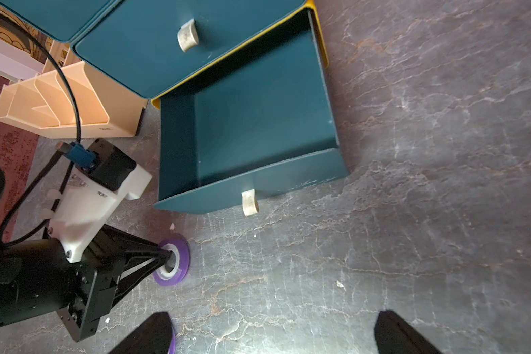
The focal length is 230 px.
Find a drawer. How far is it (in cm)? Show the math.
Location: (249, 129)
Edges: (161, 135), (327, 93)
Span in the image = √((327 − 161)² + (135 − 93)²) = 171 px
True span ≈ 18.6 cm
Distance = focal length × true span ÷ span in the image = 230 × 18.6 ÷ 171 = 25.0 cm
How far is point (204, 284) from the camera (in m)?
0.260
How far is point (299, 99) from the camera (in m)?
0.250
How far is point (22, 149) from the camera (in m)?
0.586
